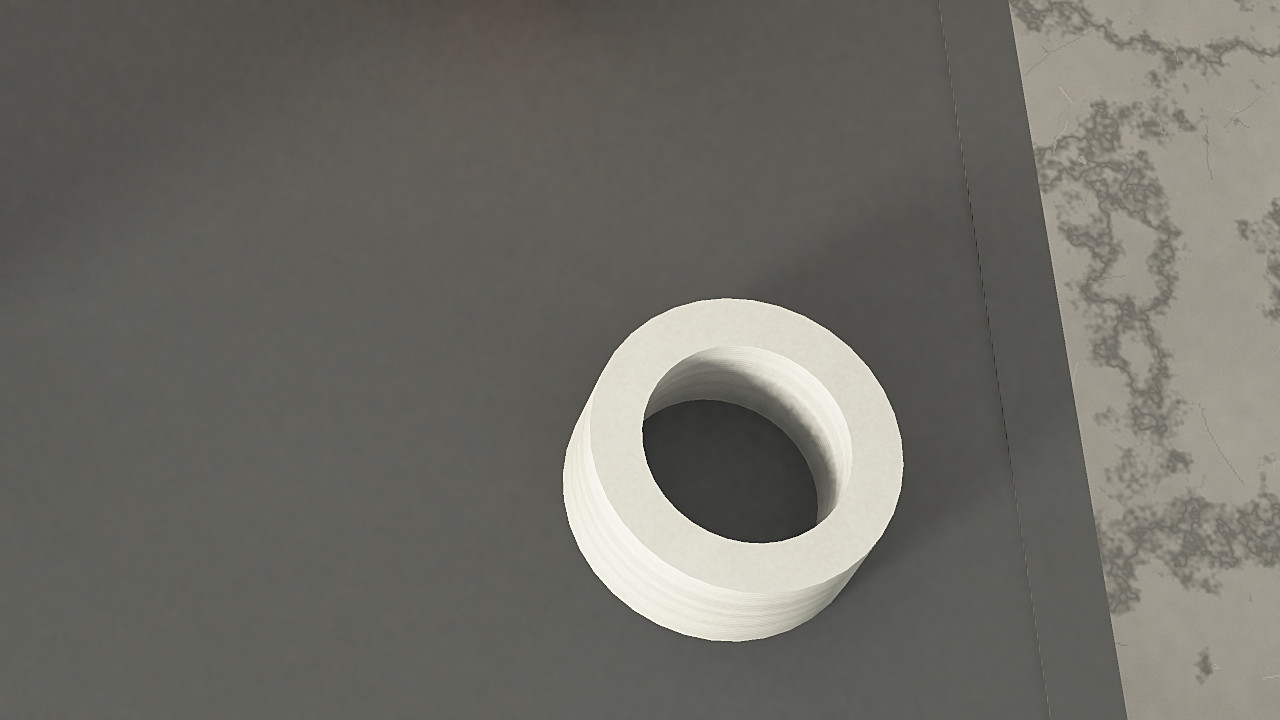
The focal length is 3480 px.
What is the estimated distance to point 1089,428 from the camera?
3.387 feet

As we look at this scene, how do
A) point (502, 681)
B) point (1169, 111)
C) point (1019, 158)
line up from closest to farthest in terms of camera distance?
point (502, 681) → point (1019, 158) → point (1169, 111)

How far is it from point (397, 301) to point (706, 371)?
49mm

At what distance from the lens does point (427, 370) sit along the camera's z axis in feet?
1.729

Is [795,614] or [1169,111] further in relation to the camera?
[1169,111]

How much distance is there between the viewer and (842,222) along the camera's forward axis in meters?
0.555

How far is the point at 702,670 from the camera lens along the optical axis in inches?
20.30

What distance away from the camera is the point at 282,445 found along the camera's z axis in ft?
1.693

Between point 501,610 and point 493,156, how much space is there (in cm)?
7.7

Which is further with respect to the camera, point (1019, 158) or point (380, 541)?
point (1019, 158)

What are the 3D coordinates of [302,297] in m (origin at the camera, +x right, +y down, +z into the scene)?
(-0.051, -0.009, 0.528)

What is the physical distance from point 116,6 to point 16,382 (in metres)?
0.067

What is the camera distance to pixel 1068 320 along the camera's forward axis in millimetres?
1047

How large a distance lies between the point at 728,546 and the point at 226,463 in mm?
75

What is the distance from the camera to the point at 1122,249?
106.3 centimetres

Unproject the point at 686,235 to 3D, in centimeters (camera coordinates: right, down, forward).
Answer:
(0.7, -2.0, 54.8)

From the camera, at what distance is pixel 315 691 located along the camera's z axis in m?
0.500

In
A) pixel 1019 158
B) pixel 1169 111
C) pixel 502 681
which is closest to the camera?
pixel 502 681

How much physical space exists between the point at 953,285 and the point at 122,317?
132 mm

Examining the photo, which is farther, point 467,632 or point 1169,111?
point 1169,111

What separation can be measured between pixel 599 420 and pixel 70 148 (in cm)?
9.3

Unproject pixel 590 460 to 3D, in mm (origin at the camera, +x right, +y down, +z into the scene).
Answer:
(-7, 15, 507)

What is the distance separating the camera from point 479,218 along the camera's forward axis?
1.774ft
